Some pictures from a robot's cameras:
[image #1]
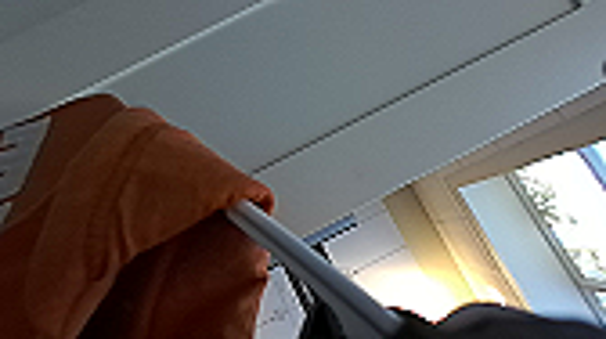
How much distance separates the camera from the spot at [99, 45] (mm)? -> Roughly 351 mm from the viewpoint.
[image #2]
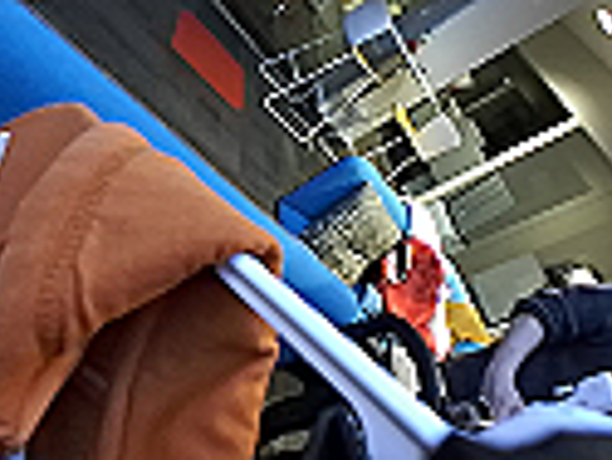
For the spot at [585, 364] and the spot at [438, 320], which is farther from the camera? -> The spot at [438, 320] is more distant.
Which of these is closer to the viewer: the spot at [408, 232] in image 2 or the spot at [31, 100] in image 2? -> The spot at [31, 100] in image 2 is closer.
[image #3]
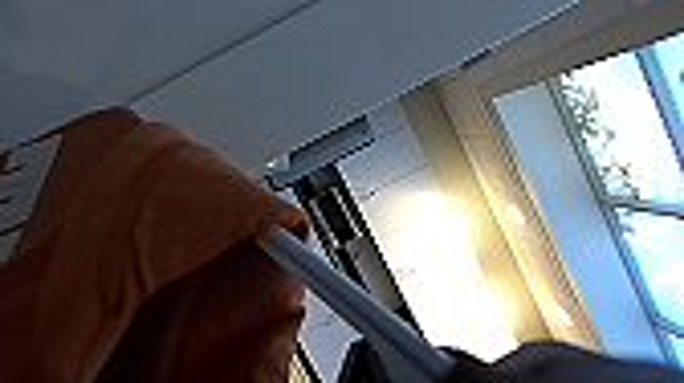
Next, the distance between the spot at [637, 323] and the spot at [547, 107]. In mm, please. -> I get 2514 mm.
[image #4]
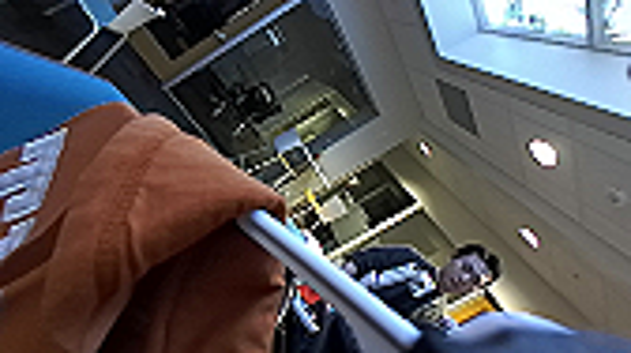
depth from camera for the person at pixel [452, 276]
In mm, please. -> Around 1557 mm.
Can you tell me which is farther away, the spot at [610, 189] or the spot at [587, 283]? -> My answer is the spot at [587, 283].
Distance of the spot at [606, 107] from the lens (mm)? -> Approximately 2105 mm.
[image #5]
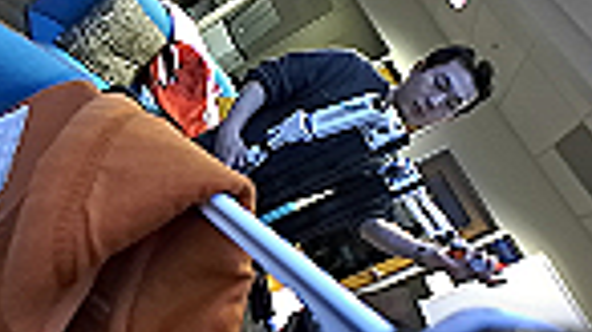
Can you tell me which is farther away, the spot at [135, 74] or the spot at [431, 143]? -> The spot at [431, 143] lies farther out.
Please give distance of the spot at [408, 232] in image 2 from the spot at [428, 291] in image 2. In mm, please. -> Roughly 257 mm.
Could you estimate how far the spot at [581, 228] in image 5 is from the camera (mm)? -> It's roughly 3375 mm from the lens.
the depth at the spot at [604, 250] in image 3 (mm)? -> It's roughly 3585 mm from the lens.
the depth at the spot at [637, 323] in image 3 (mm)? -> Approximately 3770 mm.
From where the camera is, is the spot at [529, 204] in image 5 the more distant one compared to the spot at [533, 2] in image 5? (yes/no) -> yes
